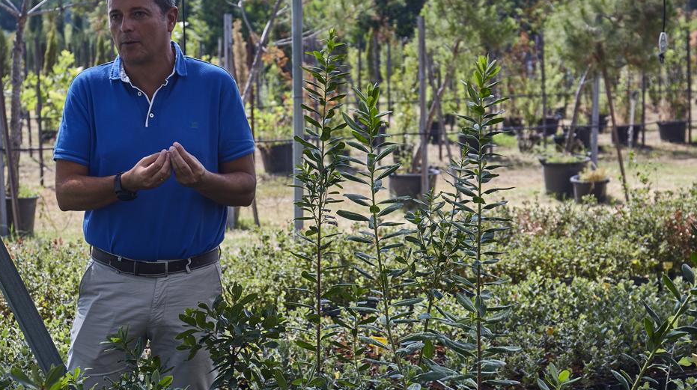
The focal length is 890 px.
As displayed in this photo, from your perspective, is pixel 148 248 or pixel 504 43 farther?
pixel 504 43

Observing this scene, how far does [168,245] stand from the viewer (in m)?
2.25

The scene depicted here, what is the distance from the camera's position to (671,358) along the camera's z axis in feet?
5.28

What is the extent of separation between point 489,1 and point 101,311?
30.2 ft

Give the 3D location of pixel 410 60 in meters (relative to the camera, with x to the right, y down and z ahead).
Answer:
(0.95, -2.05, 13.52)

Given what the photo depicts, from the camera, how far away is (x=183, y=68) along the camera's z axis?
2301mm

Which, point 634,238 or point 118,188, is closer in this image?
point 118,188

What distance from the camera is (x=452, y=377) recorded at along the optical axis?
1.53 metres

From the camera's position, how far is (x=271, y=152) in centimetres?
1103

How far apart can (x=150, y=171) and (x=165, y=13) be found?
52 cm

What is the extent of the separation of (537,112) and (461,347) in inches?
560

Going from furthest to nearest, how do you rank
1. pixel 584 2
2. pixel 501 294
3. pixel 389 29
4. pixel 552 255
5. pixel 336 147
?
pixel 389 29
pixel 584 2
pixel 552 255
pixel 501 294
pixel 336 147

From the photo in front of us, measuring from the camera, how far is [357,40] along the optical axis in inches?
877

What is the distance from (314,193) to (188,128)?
1.87 feet

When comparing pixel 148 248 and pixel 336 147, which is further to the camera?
pixel 148 248

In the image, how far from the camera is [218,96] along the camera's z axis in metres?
2.33

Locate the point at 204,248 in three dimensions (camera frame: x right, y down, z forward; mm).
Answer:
(-375, 138, 2312)

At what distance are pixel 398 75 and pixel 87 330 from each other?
40.5ft

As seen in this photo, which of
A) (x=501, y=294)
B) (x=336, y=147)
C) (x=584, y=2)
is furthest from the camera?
(x=584, y=2)

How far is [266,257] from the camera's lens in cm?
493

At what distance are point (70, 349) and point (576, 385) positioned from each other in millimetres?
1831

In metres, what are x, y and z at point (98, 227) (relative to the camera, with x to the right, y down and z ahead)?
(-0.65, 0.09, 2.29)

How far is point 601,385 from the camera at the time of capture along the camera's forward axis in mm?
3198
